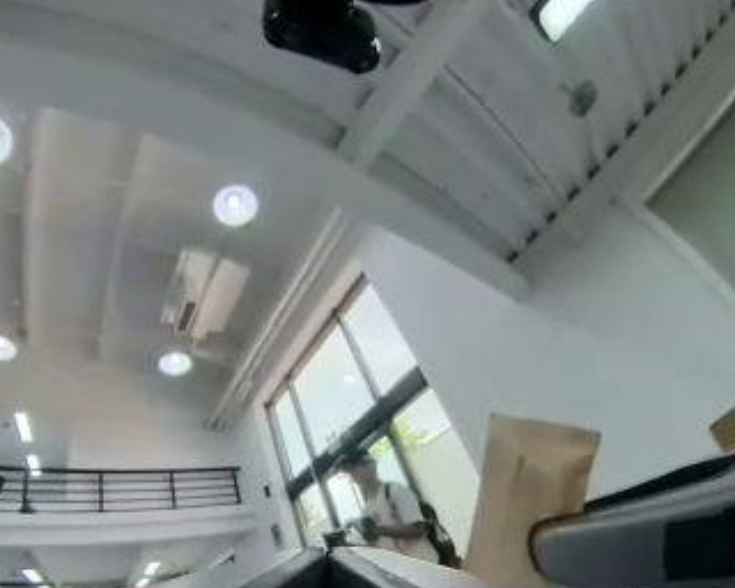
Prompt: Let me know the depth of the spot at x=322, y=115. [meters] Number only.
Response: 1.67

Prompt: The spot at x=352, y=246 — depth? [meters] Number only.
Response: 4.75

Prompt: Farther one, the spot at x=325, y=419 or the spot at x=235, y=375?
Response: spot at x=235, y=375

